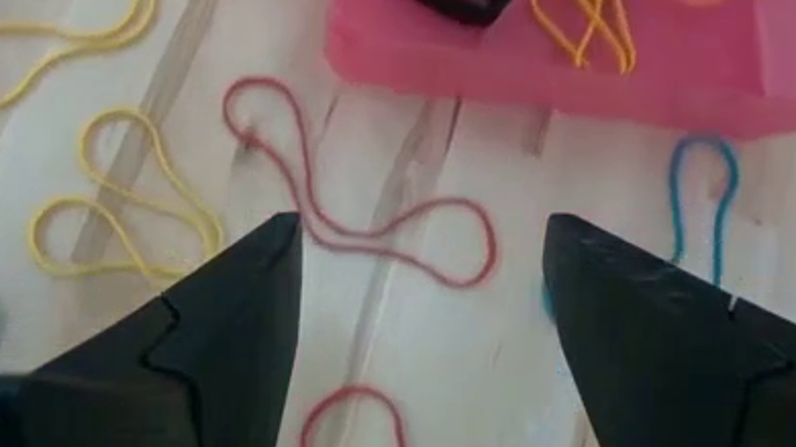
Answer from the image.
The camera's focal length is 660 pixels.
Horizontally, the pink bin at pixel (x=776, y=62) is offset from the gripper to the right.
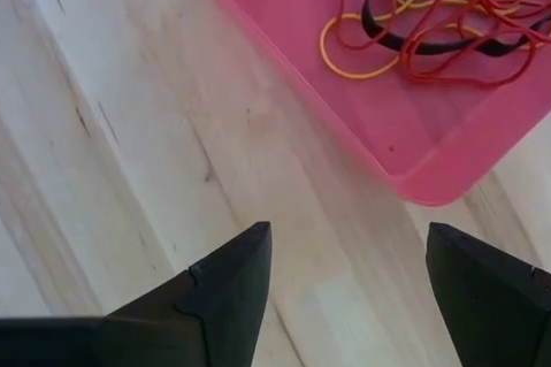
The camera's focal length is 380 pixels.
Horizontally, the pink bin at pixel (x=431, y=134) is offset from the gripper to the right.
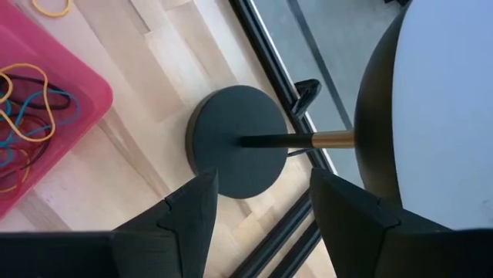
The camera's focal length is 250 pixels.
Horizontally, the pink bin at pixel (x=29, y=46) is offset from the gripper to the left.
